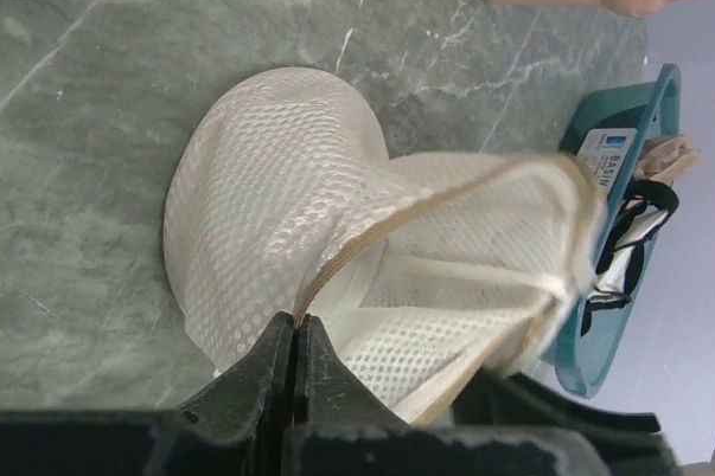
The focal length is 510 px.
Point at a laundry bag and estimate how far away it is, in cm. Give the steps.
Pixel: (425, 248)
Opposite edges: (171, 186), (562, 322)
Size in the image = sqrt((562 - 171)**2 + (322 - 186)**2) = 414 px
Actual size ~ 18.4 cm
Depth = focal length * actual size / size in the image = 510 * 18.4 / 414 = 22.7 cm
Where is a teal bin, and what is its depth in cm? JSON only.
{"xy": [638, 107], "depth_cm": 53.6}
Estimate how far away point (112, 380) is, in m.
0.223
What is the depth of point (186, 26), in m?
0.213
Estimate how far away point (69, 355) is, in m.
0.206
